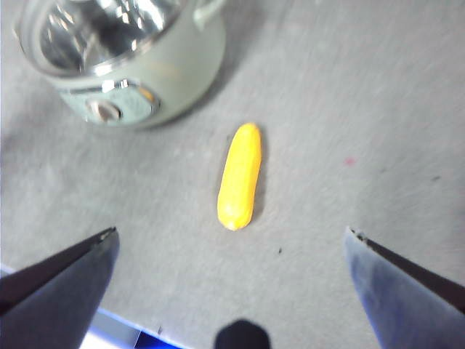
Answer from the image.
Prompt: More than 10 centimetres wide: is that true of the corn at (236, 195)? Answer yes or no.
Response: No

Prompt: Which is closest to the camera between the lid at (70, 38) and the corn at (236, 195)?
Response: corn

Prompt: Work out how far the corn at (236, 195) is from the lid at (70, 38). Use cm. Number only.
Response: 32.5

